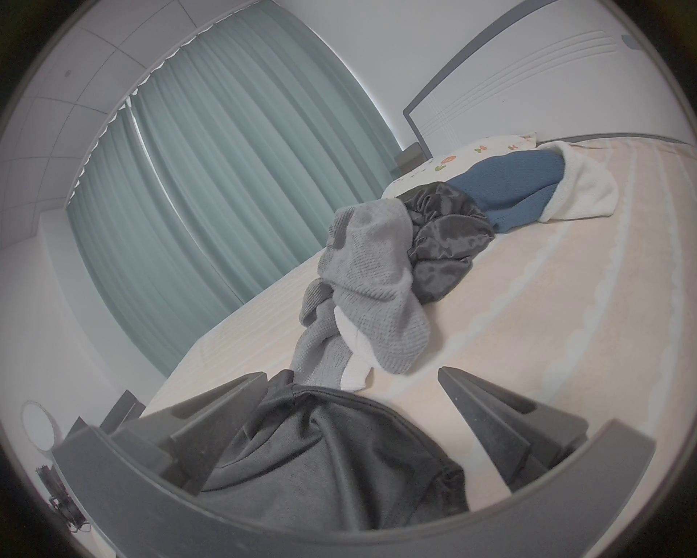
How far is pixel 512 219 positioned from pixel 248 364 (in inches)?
19.81

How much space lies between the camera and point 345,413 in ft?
0.396

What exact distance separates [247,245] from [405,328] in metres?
1.419

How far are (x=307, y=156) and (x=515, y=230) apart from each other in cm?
133.9

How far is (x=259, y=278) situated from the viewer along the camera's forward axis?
1.359m

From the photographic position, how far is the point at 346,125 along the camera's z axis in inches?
45.34

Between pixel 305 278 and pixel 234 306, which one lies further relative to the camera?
pixel 234 306

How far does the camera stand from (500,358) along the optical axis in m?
0.106

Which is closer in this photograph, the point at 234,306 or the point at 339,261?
the point at 339,261

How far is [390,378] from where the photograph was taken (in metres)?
0.150

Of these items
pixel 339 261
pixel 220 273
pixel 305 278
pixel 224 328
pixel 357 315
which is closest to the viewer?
pixel 357 315

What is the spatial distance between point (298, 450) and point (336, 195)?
4.513 feet

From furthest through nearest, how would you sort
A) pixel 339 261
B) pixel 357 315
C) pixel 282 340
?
pixel 282 340 > pixel 339 261 > pixel 357 315

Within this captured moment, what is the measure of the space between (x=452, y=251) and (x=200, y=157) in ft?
5.587

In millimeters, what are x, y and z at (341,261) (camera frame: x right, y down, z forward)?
(-7, -18, 199)

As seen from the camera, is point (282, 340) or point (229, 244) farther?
point (229, 244)

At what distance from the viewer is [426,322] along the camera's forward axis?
13.3cm

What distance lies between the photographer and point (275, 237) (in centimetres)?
129.4

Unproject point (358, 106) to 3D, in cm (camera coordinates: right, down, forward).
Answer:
(7.6, -131.0, 111.8)

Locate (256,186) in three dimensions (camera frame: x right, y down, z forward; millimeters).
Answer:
(-649, -654, 1163)

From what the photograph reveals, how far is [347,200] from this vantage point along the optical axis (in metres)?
1.298

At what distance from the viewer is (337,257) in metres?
0.226

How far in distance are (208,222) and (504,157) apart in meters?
1.625
